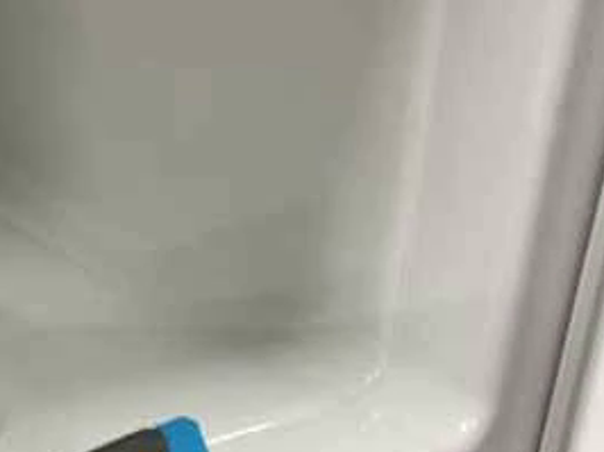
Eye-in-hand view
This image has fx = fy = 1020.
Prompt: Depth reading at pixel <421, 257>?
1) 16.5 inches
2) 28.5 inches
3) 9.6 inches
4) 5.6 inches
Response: 3) 9.6 inches

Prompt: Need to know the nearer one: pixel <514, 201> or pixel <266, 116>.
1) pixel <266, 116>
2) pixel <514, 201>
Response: 2) pixel <514, 201>

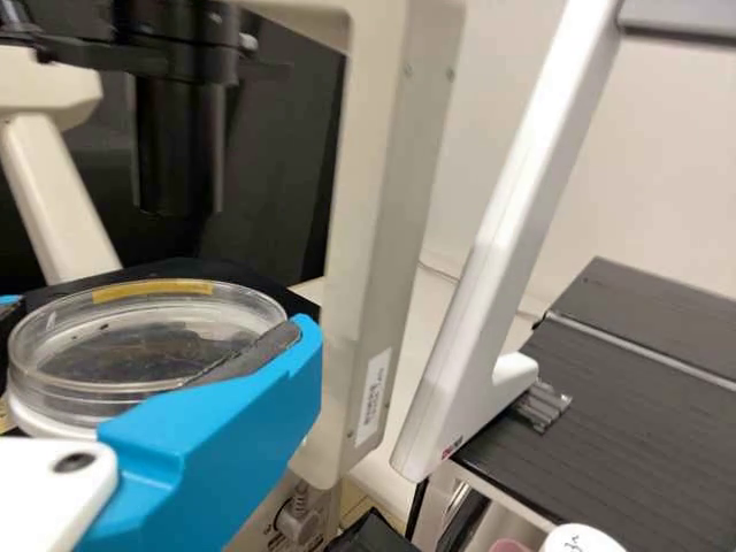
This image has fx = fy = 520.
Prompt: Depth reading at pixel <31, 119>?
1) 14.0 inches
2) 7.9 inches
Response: 1) 14.0 inches

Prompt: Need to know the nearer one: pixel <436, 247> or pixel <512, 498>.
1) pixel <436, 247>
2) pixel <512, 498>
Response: 2) pixel <512, 498>

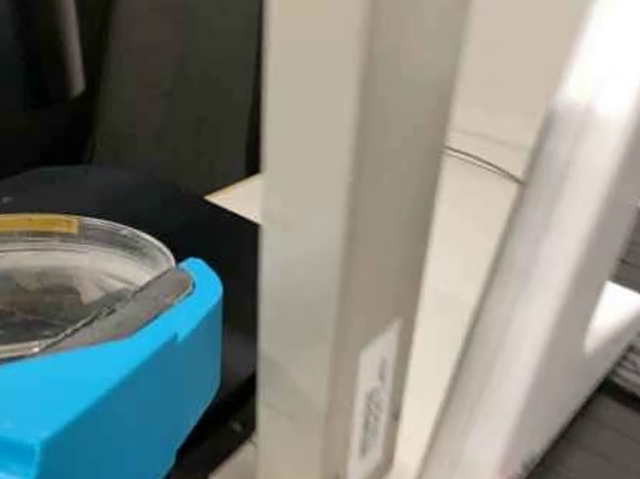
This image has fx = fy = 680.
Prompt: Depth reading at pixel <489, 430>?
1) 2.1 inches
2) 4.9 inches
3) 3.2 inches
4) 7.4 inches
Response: 4) 7.4 inches

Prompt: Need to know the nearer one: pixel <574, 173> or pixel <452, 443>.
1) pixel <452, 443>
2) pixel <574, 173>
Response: 2) pixel <574, 173>

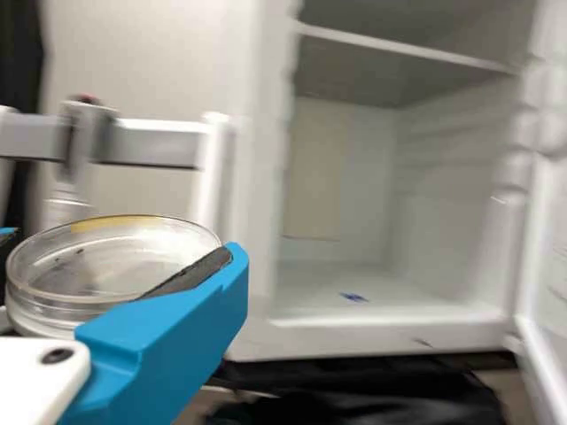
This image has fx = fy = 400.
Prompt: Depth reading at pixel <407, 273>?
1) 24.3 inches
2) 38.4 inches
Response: 1) 24.3 inches

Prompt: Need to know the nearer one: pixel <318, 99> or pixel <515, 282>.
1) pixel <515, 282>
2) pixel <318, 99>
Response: 1) pixel <515, 282>

